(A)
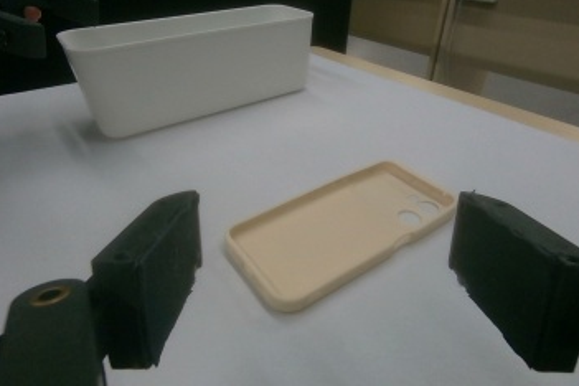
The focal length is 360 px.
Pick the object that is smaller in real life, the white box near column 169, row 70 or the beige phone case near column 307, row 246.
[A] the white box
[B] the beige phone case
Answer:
B
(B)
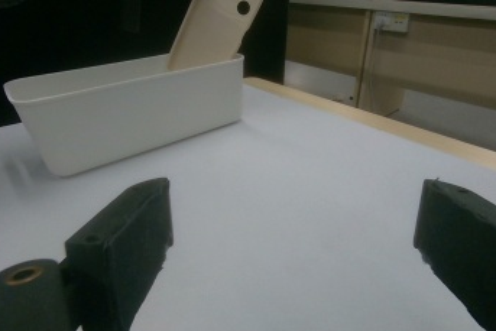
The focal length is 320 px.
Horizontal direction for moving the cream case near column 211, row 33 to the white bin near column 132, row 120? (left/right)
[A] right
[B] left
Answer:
B
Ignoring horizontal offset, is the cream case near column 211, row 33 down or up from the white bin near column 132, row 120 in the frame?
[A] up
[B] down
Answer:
A
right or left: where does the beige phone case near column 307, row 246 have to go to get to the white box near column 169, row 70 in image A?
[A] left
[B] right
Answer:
A
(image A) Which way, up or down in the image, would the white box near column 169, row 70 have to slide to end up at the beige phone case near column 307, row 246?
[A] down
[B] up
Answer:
A
